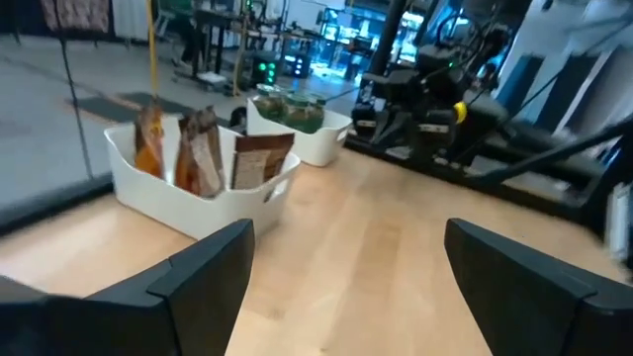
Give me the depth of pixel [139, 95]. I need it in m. Maybe 3.52 m.
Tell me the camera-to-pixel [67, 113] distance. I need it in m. Its depth is about 2.68 m.
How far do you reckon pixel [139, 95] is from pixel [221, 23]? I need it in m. It's about 1.61 m.
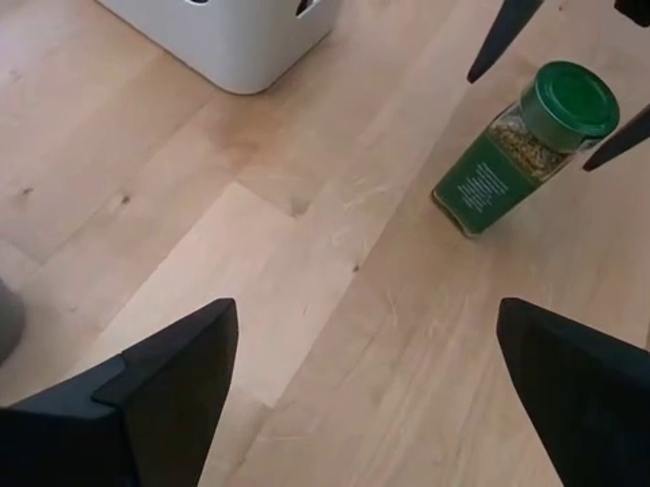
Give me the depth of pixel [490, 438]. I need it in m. Maybe 0.24 m.
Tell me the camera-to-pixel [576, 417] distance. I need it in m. Its depth is about 0.08 m.
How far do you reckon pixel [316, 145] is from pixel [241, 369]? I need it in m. It's about 0.15 m.
